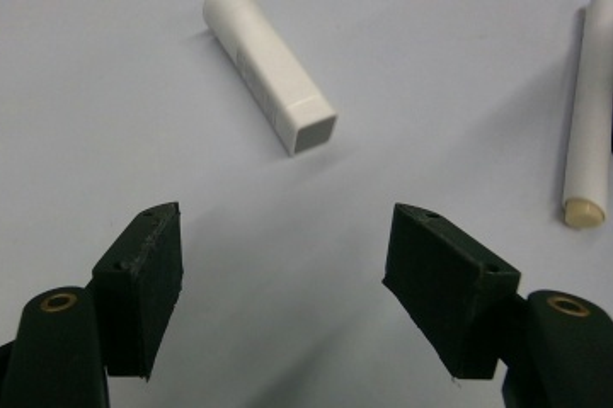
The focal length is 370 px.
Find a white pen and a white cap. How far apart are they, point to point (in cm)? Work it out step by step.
White pen: at (588, 126), depth ≈ 15.3 cm
White cap: at (269, 77), depth ≈ 15.6 cm
Difference across the image ≈ 13.4 cm
Depth difference = 15.6 - 15.3 = 0.3 cm
Distance = sqrt(difference across the image^2 + depth difference^2) = sqrt(13.4^2 + 0.3^2) = 13.4 cm
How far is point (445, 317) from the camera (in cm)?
7.7
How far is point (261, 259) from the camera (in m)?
0.139
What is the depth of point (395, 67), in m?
0.185
